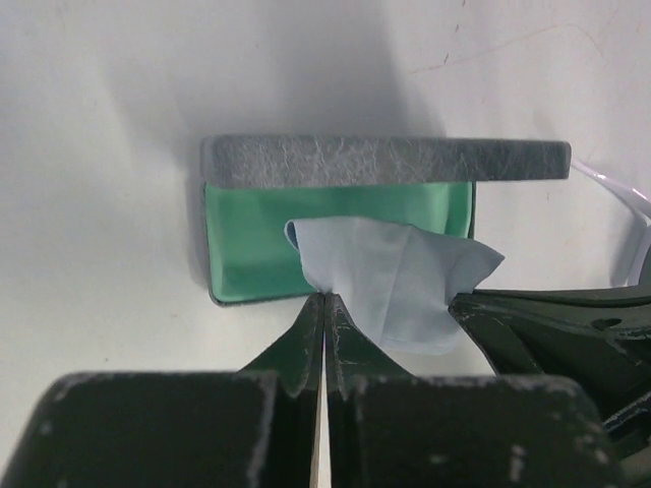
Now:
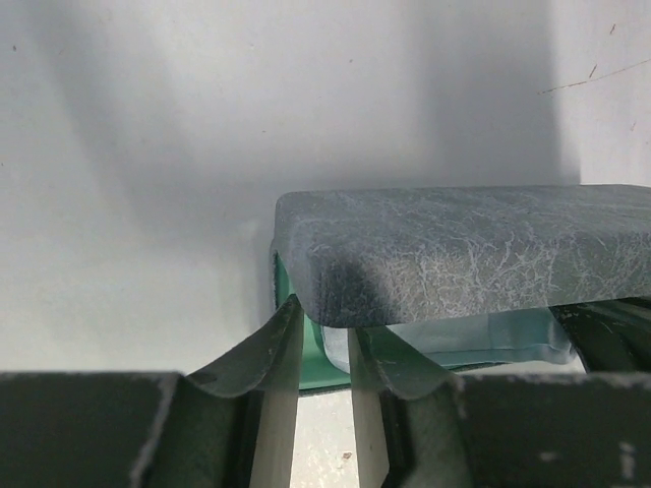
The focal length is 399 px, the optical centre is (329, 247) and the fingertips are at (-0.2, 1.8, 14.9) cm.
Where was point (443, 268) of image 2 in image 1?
[298, 150]
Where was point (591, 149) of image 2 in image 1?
[453, 116]
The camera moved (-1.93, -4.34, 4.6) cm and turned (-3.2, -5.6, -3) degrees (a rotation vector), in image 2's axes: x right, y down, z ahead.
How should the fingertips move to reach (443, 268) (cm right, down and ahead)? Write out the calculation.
Match in image 1: (298, 150)
Lens distortion: small
With the camera's turn undone = (298, 150) rotated by (3.2, 5.6, 3) degrees = (343, 126)
Disparity in y = 126 - 268 = -142 px
Pixels from centre = 126 - 247 = -121 px
Depth = (focal length * move down - pixels from centre * move ahead) / disparity = (399 * (-4.34) - (-121) * 4.6) / (-142) = (-1731.66 - (-556.6)) / (-142) = -1175.06 / (-142) = 8.3 cm
Right of the camera = (x - centre x) * depth / focal length = (443 - 329) * 8.3 / 399 = 2.4 cm
Down from the camera = (y - centre y) * depth / focal length = (268 - 247) * 8.3 / 399 = 0.4 cm
Offset = (right, down, depth) - fingertips = (2.4, 0.4, 8.3) - (-0.2, 1.8, 14.9) = (2.6, -1.4, -6.6) cm
Between the fingers? no
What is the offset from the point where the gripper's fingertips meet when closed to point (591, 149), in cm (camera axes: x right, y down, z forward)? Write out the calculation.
Match in image 1: (453, 116)
Lens distortion: small
With the camera's turn undone = (453, 116) rotated by (3.2, 5.6, 3) degrees = (508, 94)
Disparity in x = 508 - 591 = -83 px
Pixels from centre = 508 - 329 = 179 px
Depth = (focal length * move right - pixels from centre * move ahead) / disparity = (399 * (-1.93) - 179 * 4.6) / (-83) = (-770.07 - 823.4) / (-83) = -1593.47 / (-83) = 19.2 cm
Right of the camera: about 12.8 cm
Down from the camera: about -4.7 cm
Offset = (right, down, depth) - fingertips = (12.8, -4.7, 19.2) - (-0.2, 1.8, 14.9) = (13.0, -6.5, 4.3) cm
Between the fingers? no
